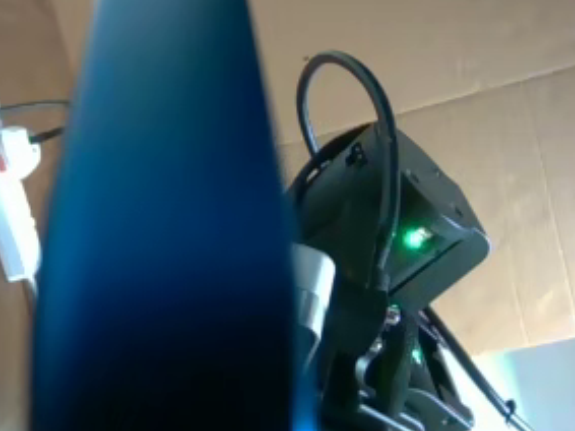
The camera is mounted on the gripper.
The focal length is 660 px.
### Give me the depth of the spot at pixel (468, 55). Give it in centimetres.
98.7 cm

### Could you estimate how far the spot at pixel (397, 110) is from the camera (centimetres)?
100.4 cm

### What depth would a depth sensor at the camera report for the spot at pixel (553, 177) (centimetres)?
103.8 cm

